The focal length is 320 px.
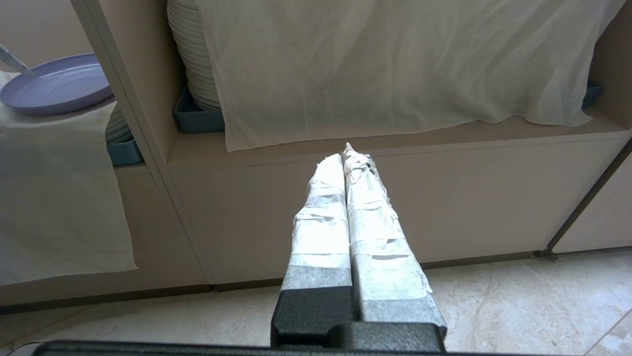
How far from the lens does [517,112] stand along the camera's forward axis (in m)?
0.57

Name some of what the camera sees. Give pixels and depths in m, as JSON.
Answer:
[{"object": "blue-grey tray", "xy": [190, 118], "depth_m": 0.535}]

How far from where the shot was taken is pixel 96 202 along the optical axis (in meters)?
0.50

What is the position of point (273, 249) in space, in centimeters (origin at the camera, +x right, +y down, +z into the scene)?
(-9.0, 14.3, 65.3)

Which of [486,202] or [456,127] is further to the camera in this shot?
[486,202]

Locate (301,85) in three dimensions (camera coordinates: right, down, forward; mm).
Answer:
(-25, -157, 518)

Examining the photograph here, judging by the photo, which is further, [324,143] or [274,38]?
[324,143]

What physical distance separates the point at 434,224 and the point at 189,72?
546 mm

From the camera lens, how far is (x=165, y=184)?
1.691 feet

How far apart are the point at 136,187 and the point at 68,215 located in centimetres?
11.5

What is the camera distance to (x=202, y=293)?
74.8 cm

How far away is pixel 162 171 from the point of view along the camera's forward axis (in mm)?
499

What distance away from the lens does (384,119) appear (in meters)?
0.55

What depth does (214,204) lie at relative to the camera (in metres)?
0.56

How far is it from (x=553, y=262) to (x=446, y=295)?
31.1cm

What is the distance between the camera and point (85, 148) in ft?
1.51

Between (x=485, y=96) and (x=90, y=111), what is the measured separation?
0.64 m

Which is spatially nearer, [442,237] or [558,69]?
[558,69]
